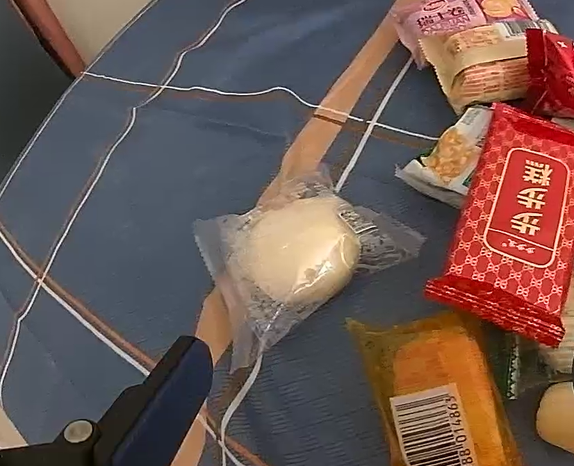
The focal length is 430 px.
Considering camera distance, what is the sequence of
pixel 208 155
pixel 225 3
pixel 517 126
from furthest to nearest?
pixel 225 3 > pixel 208 155 > pixel 517 126

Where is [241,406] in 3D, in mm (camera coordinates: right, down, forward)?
(-26, 87, 205)

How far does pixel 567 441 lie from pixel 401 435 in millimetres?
70

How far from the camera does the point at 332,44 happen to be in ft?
1.052

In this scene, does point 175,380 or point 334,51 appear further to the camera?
point 334,51

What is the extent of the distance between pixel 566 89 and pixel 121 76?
43.7cm

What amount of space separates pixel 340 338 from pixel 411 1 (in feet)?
0.916

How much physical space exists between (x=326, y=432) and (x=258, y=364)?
0.164ft

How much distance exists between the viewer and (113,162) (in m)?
0.353

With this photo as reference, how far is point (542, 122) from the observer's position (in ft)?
0.613

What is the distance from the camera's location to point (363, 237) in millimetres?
197

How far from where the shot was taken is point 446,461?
12.1cm

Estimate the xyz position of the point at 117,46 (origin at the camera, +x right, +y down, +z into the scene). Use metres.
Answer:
(-0.236, -0.236, 0.495)

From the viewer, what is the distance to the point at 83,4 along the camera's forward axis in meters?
1.021

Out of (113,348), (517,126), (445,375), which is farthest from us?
(113,348)

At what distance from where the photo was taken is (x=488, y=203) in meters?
0.169

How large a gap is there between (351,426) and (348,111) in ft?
0.641

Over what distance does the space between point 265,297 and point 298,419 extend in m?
0.061

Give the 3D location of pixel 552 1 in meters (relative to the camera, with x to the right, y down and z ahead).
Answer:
(0.204, -0.191, 0.258)

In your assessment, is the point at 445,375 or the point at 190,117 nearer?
the point at 445,375

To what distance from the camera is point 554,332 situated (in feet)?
0.465

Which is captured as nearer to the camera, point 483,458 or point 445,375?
point 483,458

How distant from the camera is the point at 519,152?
0.578 ft
